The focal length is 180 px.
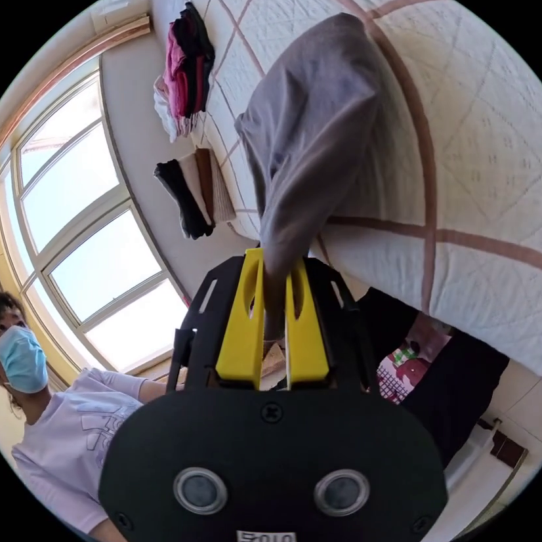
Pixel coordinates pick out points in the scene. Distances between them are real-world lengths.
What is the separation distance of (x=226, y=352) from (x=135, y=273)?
1.933 m

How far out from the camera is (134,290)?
1.498 m

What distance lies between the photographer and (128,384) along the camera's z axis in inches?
11.44

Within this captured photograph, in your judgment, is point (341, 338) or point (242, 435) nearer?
point (242, 435)

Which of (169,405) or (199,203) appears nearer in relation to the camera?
(169,405)

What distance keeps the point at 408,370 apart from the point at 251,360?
33.18 inches

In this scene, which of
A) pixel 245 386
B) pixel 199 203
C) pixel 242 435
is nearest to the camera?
pixel 242 435

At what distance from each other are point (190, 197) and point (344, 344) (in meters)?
0.943

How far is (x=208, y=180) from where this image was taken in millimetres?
815

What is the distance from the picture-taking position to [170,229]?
4.133 ft

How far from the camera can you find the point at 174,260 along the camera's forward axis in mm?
1344

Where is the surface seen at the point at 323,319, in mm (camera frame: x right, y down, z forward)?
(23, 21, 76)

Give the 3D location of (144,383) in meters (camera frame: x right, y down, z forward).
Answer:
(-0.288, 0.250, 0.310)

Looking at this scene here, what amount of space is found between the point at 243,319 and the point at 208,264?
4.719 feet

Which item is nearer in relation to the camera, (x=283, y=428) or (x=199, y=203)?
(x=283, y=428)

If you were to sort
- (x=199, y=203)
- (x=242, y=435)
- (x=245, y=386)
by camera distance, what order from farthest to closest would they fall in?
(x=199, y=203) → (x=245, y=386) → (x=242, y=435)

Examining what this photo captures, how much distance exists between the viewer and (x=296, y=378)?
5.9 centimetres

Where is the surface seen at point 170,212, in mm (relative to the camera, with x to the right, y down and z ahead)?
(-751, -434, 1219)

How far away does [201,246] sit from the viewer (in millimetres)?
1357

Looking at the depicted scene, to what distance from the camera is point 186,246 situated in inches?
52.30

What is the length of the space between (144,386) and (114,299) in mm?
1793

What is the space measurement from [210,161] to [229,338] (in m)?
0.947

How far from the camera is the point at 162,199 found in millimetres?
1172
